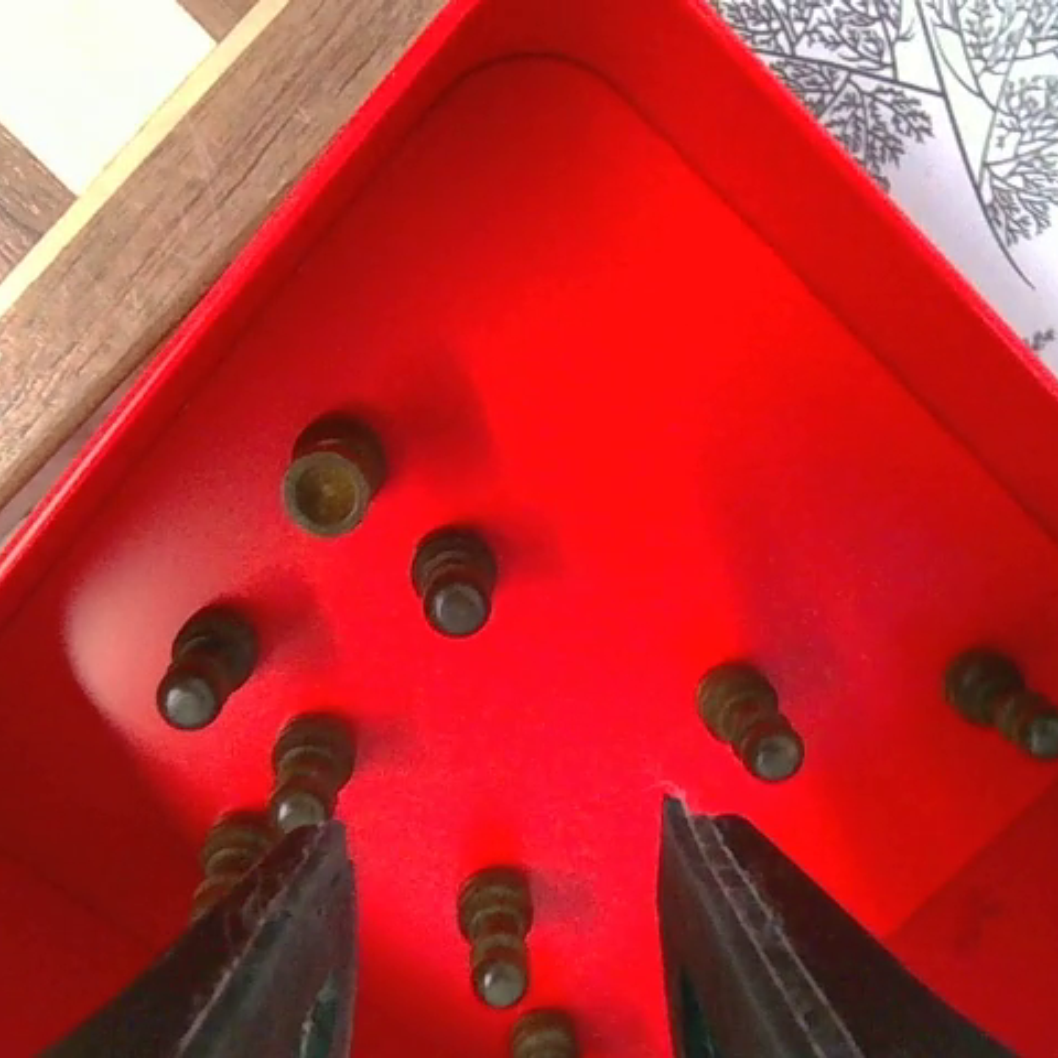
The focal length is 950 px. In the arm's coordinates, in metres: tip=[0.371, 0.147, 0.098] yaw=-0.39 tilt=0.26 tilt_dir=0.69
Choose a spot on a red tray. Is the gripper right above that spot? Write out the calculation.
Red tray: at (682, 375)
Going straight down, the gripper lands at: (477, 617)
Gap right in the image ≈ 0.038 m
Gap up in the image ≈ 0.045 m
Image right, in the arm's axes = (cos(yaw), sin(yaw)) = (cos(-0.39), sin(-0.39)) = (0.925, -0.380)
Image up, in the arm's axes = (-sin(yaw), cos(yaw)) = (0.380, 0.925)
Move = gap right × image right + gap up × image up = 0.038 × (0.925, -0.380) + 0.045 × (0.380, 0.925) = (0.052, 0.027) m
New position = tip + move = (0.371, 0.147) + (0.052, 0.027) = (0.423, 0.174) m
Length of the move = √(0.052² + 0.027²) = 0.059 m
Lined up (within 0.02 m)? 0.059 ≥ 0.02, so no
